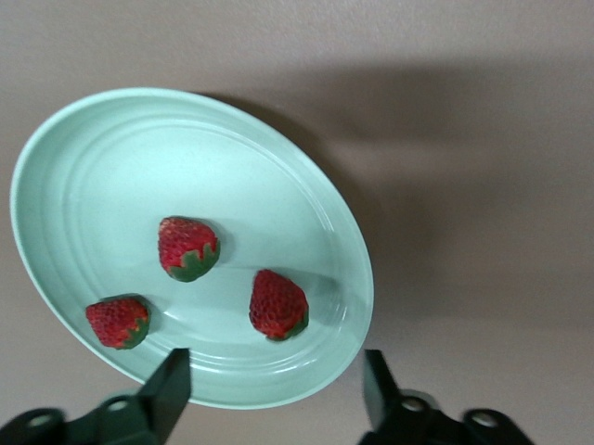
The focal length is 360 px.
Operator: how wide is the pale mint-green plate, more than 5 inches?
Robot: Yes.
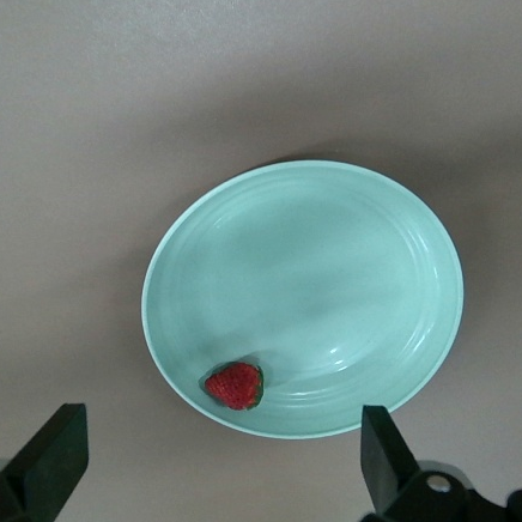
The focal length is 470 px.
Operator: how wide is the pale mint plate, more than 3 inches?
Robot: Yes.
